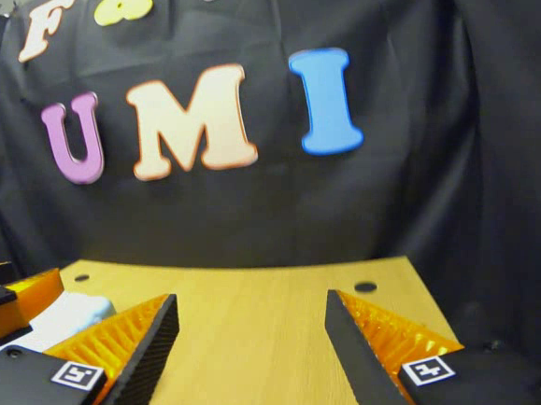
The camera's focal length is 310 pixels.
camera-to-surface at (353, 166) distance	31.0 inches
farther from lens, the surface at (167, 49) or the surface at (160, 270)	the surface at (160, 270)
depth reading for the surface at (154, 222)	34.5 inches
